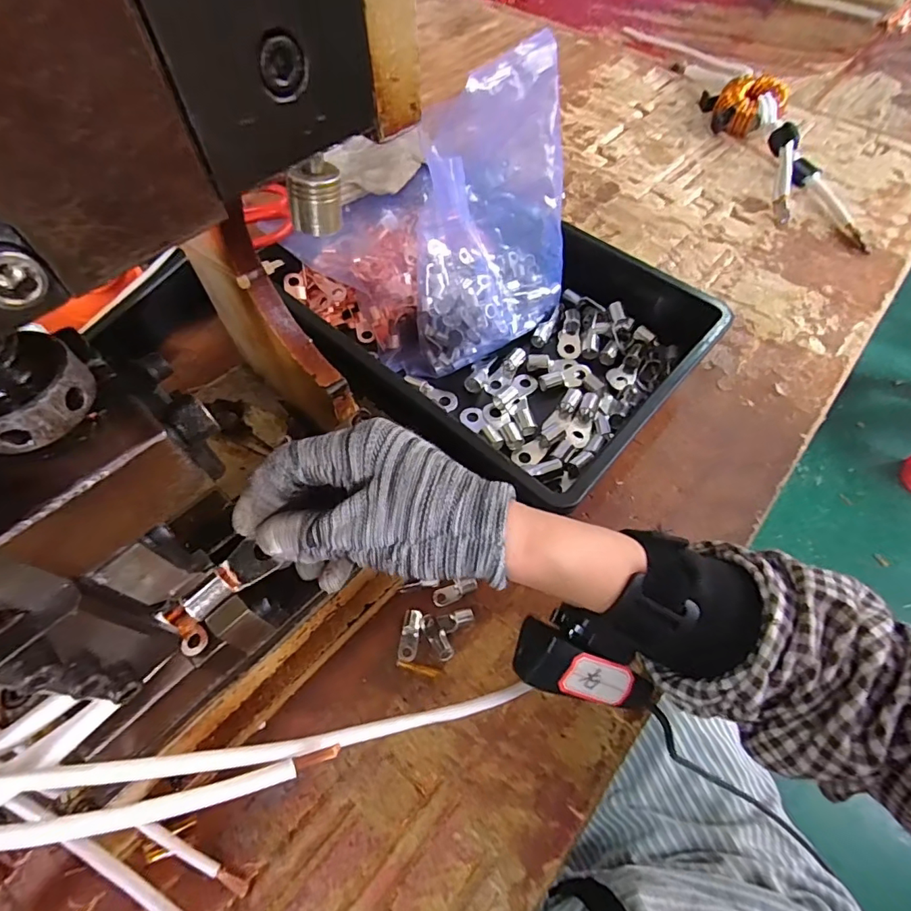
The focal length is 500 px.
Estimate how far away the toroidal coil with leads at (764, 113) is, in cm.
59.8
